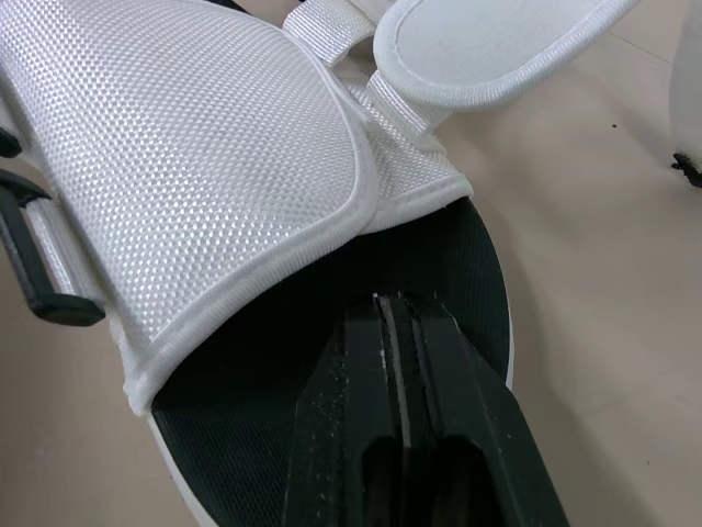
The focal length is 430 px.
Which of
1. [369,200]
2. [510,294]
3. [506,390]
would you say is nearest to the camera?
[506,390]

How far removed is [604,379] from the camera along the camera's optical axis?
0.107 m

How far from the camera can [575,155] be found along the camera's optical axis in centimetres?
15.5

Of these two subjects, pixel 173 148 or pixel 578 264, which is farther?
pixel 578 264

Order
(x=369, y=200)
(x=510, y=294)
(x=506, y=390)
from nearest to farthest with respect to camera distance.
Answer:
(x=506, y=390) < (x=369, y=200) < (x=510, y=294)

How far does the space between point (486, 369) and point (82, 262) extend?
74 millimetres

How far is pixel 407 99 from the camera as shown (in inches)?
3.96

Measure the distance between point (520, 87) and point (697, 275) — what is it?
8.4 centimetres

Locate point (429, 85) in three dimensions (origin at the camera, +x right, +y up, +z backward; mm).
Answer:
(17, 40, -94)

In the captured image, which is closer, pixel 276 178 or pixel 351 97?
pixel 276 178

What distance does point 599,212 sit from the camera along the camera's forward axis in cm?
13.8

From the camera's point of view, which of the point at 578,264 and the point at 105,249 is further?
the point at 578,264

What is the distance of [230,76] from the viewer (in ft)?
0.315

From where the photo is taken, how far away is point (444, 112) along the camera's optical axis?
97 mm

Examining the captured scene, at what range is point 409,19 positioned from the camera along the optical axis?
0.105 m

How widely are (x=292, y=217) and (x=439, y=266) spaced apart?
47mm

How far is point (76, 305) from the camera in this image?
0.071 metres

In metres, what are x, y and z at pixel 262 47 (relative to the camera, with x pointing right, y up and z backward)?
(-0.022, 0.055, -0.107)

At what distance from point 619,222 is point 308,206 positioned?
0.108 m

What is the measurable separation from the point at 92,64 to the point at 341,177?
2.30 inches

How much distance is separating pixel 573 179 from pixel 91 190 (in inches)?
5.69

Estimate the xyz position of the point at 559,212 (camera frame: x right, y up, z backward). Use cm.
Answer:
(6.8, 1.7, -14.0)

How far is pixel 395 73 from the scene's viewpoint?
0.324 ft
